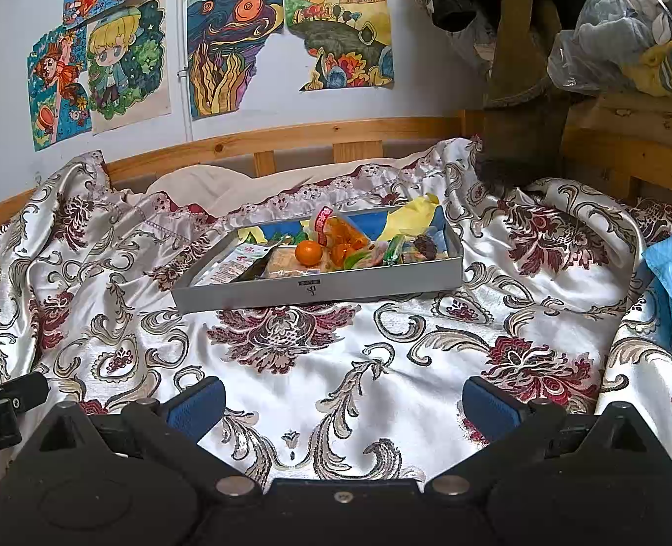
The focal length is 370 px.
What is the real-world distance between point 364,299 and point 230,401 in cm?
18.9

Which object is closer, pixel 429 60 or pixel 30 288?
pixel 30 288

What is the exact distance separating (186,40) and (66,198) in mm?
499

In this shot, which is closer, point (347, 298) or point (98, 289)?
point (347, 298)

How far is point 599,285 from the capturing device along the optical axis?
1.091 feet

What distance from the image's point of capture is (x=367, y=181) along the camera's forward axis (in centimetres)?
73.7

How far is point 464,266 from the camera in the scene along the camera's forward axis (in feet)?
1.469

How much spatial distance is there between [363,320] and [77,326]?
35.8 centimetres

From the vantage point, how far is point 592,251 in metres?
0.355

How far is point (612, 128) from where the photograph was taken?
0.402 m

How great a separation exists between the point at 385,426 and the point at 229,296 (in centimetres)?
26.0

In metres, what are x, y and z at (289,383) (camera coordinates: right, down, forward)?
(-0.039, 0.093, 0.300)

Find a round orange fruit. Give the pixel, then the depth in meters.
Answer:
(309, 252), 0.448 meters

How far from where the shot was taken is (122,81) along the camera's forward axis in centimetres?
77.2

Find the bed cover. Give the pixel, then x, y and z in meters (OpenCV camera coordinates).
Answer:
(340, 370), at (0.004, 0.081, 0.299)

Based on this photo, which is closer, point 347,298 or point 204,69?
point 347,298

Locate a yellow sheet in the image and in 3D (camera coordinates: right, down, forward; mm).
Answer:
[411,215], at (122, -93, 583)

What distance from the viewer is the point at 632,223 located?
0.281m

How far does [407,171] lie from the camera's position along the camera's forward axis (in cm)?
76.5

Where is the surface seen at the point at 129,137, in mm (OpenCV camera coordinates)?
(-558, -371, 835)
